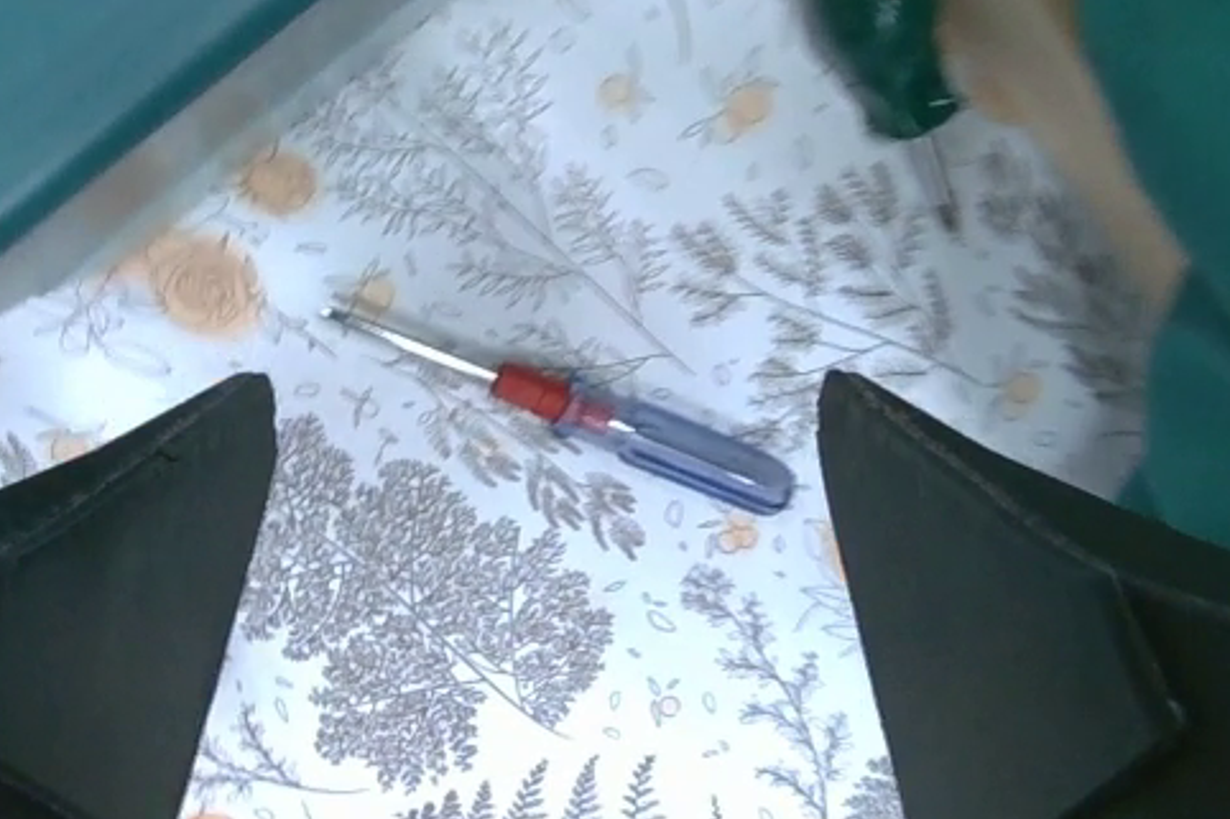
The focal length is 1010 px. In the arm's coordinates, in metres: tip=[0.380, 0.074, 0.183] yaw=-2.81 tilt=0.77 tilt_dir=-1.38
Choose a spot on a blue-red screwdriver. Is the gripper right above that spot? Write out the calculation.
Blue-red screwdriver: pixel (618, 417)
Where the gripper would land: (481, 267)
Gap right in the picture ≈ 0.041 m
Gap up in the picture ≈ -0.047 m
Picture right, in the arm's axes = (cos(yaw), sin(yaw)) = (cos(-2.81), sin(-2.81)) = (-0.946, -0.326)
Picture up, in the arm's axes = (-sin(yaw), cos(yaw)) = (0.326, -0.946)
Move = gap right * picture right + gap up * picture up = 0.041 * (-0.946, -0.326) + (-0.047) * (0.326, -0.946) = (-0.054, 0.031) m
Target = tip + move = (0.380, 0.074) + (-0.054, 0.031) = (0.326, 0.105) m
Distance to move = sqrt((-0.054)^2 + 0.031^2) = 0.062 m
Lined up (within 0.02 m)? 0.062 >= 0.02, so no
